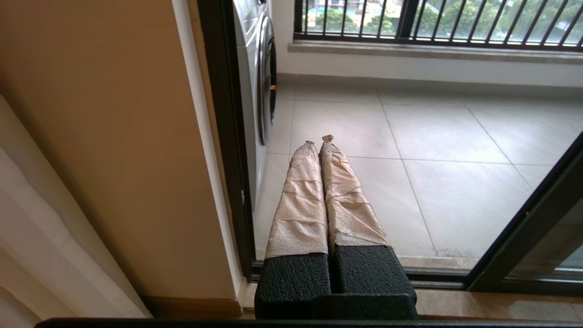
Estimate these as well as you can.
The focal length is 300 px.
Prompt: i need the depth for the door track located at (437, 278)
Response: approx. 3.4 ft

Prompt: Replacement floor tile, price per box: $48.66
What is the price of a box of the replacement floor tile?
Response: $48.66 per box

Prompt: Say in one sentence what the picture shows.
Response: A gripper with two tape-wrapped fingers points through an open sliding door toward a tiled balcony with a front-loading washing machine on the left and a dark railing at the back.

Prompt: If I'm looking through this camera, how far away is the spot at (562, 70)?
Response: approx. 6.6 ft

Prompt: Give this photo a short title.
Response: Gripper at a balcony doorway

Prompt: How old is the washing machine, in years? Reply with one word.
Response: Unknown

